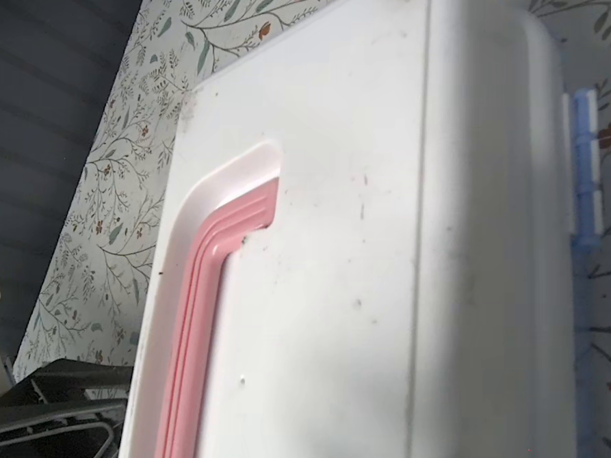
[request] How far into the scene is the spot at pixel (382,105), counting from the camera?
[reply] 129 mm
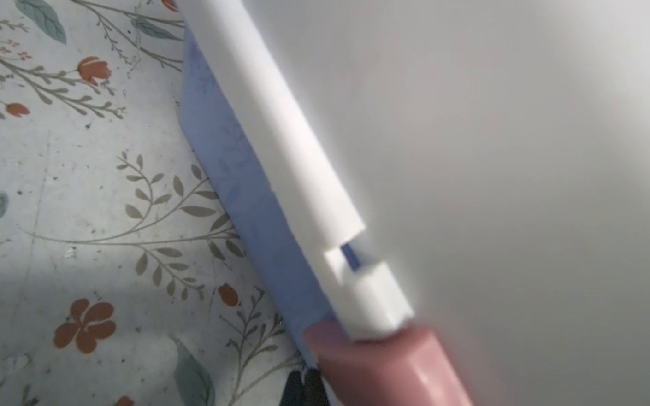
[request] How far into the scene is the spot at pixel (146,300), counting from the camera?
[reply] 109 mm
